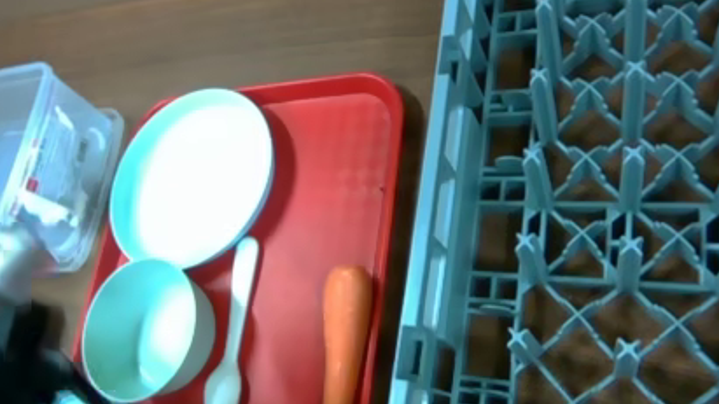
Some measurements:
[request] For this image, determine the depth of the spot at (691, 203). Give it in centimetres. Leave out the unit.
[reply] 35.8
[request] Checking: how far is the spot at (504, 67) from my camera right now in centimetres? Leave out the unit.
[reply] 45.0
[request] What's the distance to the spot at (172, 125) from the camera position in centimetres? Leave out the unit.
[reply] 56.9
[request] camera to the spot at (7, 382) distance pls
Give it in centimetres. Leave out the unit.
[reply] 27.0
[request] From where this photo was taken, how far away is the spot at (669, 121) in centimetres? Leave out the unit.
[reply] 39.1
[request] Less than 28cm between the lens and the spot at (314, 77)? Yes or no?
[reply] No.
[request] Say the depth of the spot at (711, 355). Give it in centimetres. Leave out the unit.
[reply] 33.0
